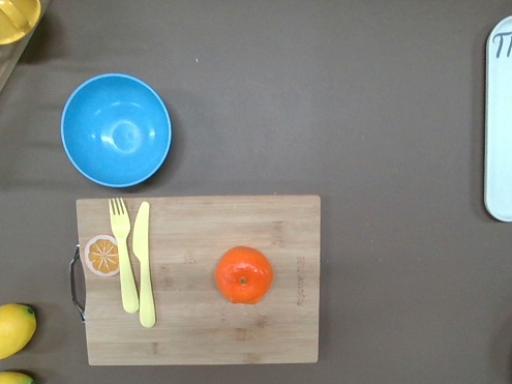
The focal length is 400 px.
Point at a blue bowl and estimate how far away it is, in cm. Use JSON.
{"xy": [117, 128], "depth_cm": 52.2}
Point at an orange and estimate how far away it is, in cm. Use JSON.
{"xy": [243, 274], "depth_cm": 49.2}
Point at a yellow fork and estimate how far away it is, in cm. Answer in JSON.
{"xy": [121, 255], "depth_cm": 53.9}
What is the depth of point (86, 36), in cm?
51.7
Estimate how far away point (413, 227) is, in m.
0.56
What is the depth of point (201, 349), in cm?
56.6
